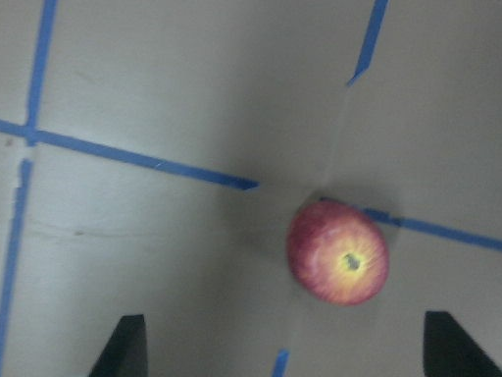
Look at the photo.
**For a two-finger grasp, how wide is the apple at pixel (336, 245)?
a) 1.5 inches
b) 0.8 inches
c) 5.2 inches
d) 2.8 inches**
d

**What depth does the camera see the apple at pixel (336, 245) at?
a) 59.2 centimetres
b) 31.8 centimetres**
b

